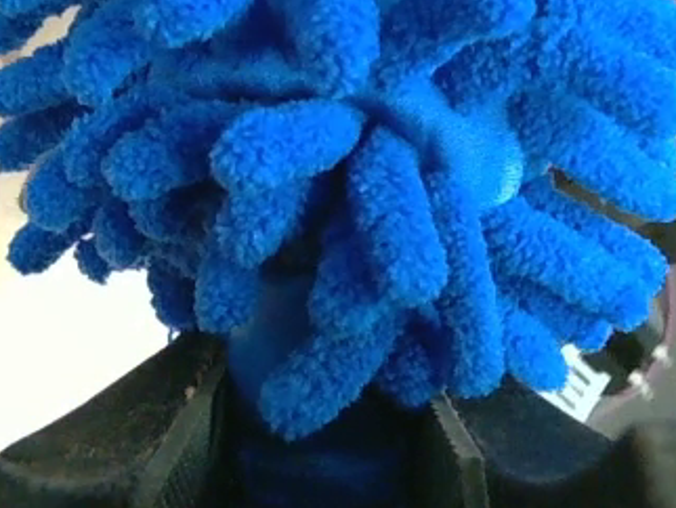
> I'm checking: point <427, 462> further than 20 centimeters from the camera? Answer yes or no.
no
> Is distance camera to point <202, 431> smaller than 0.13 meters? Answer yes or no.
yes
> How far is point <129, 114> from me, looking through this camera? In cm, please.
10 centimeters
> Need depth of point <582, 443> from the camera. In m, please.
0.08 meters
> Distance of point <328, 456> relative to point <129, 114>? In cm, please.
5 centimeters
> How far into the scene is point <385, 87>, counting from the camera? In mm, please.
90 millimeters
